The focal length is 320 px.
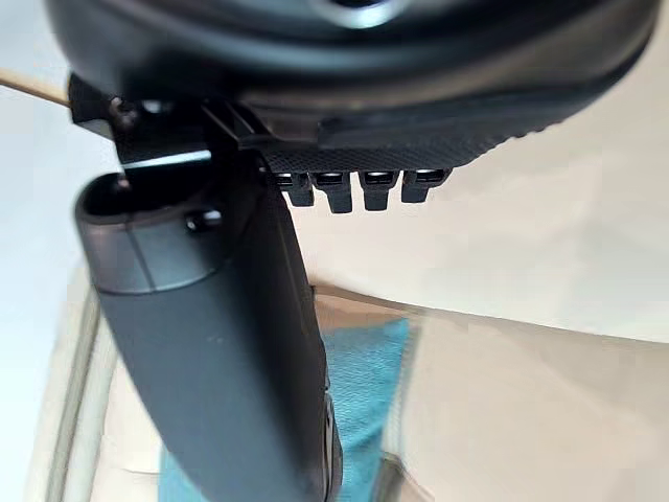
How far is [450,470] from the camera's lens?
1.051ft

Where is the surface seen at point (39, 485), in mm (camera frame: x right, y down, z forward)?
(-526, 399, 527)

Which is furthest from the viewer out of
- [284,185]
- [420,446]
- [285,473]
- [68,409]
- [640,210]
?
[68,409]

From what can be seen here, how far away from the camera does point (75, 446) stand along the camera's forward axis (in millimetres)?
553

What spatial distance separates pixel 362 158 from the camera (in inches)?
2.85

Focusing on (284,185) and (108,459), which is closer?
(284,185)

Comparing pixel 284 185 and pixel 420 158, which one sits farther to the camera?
pixel 284 185

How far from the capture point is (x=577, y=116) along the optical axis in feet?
0.62

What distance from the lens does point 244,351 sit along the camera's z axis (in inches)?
2.10

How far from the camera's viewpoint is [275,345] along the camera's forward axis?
0.187ft

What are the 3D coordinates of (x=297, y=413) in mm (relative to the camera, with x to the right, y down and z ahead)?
(-9, 31, 63)

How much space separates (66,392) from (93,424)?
0.07 metres

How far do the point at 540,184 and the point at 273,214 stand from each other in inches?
8.73

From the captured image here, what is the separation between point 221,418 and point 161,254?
0.03 meters

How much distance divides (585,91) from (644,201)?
0.629 feet

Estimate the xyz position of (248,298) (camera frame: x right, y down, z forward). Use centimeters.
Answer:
(-1.6, 0.7, 5.3)

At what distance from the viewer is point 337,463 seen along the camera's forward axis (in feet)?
0.30

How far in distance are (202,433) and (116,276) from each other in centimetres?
3.4

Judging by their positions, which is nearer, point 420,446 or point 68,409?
point 420,446

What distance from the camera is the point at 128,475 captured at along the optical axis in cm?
54.6

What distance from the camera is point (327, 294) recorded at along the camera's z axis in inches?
18.71

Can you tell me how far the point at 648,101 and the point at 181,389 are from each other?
0.25 metres

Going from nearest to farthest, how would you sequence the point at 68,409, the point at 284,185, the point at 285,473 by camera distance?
the point at 285,473, the point at 284,185, the point at 68,409
